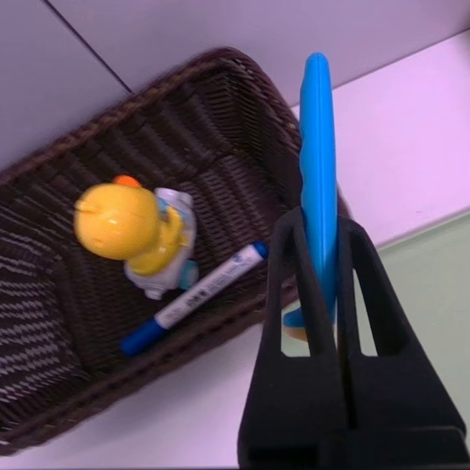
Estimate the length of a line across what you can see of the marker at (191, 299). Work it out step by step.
Physical size ≈ 15.1 cm
Opposite edges: (123, 351), (265, 244)
Size in pixels = sqrt((265 - 123)^2 + (351 - 244)^2) = 178 px
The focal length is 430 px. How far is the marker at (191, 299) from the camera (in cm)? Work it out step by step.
Depth = focal length * physical size / size in pixels = 430 * 15.1 / 178 = 36.5 cm
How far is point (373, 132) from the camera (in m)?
0.396
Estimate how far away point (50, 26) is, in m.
0.260
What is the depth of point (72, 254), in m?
0.416
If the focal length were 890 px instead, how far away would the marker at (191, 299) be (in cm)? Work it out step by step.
Depth = focal length * physical size / size in pixels = 890 * 15.1 / 178 = 75.5 cm
